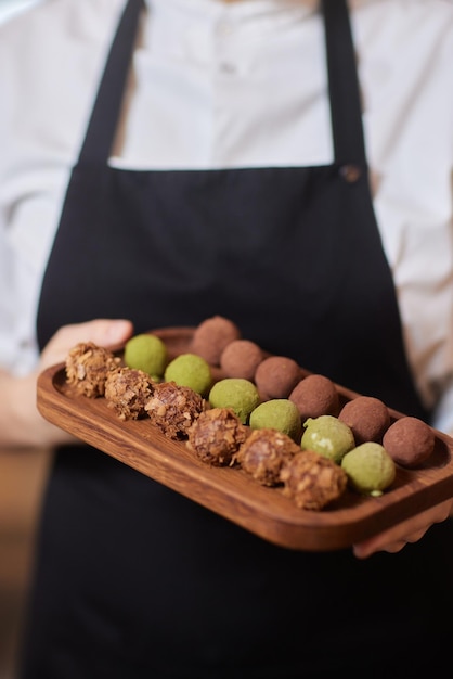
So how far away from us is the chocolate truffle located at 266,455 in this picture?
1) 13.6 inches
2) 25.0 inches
2) 25.0 inches
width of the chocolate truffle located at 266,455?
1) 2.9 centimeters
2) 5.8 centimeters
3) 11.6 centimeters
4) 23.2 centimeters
1) 2.9 centimeters
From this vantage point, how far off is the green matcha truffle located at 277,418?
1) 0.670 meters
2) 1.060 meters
1) 0.670 meters
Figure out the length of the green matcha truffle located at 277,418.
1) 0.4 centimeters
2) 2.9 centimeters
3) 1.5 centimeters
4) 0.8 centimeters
2) 2.9 centimeters
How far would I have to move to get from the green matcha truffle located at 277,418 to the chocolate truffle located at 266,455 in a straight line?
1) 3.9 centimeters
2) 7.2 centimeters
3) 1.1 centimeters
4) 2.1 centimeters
1) 3.9 centimeters
